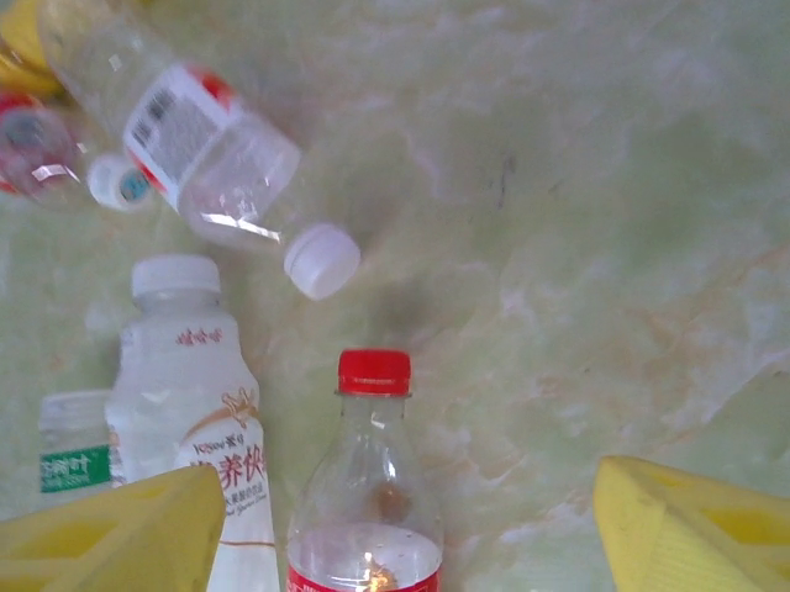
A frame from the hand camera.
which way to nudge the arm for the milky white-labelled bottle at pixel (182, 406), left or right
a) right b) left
b
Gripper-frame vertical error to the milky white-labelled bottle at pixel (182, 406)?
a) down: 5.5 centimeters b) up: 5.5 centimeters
a
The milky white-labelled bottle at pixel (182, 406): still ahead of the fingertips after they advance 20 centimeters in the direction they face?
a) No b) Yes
a
